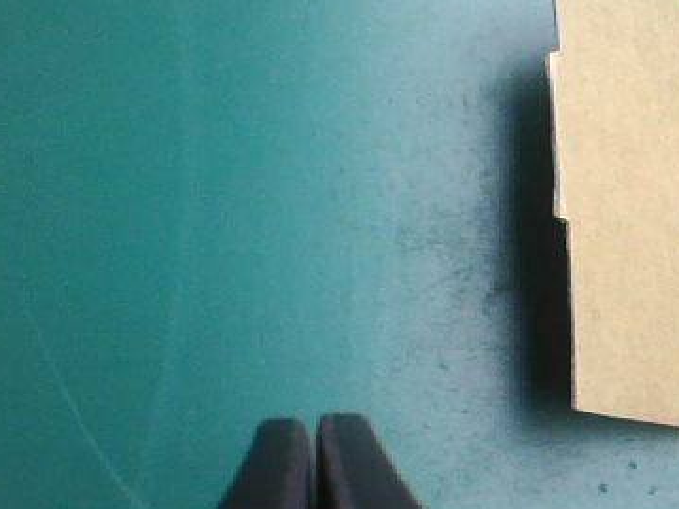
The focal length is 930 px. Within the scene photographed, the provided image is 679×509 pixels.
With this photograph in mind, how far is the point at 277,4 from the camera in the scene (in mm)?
358

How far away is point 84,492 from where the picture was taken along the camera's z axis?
0.312 m

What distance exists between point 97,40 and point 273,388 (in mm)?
148

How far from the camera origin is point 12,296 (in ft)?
1.076

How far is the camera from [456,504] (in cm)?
32.4

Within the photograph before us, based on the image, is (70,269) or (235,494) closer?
(235,494)

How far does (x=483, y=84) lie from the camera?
1.162 ft

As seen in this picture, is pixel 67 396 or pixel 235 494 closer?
pixel 235 494

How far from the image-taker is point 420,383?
331 millimetres

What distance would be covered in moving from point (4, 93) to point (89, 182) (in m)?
0.049

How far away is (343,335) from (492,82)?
112mm

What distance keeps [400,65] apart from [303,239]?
0.077m

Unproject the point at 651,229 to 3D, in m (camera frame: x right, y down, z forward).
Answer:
(0.104, -0.008, 0.318)

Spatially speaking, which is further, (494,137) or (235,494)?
(494,137)

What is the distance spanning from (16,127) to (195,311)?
0.321 ft

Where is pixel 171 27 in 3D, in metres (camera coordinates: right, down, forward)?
(-0.064, -0.087, 0.354)

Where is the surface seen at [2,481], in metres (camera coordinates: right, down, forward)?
(-0.113, 0.076, 0.313)

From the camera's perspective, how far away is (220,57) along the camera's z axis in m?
0.352

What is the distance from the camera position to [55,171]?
33.9 cm

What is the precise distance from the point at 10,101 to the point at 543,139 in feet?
0.654

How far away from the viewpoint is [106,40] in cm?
35.2
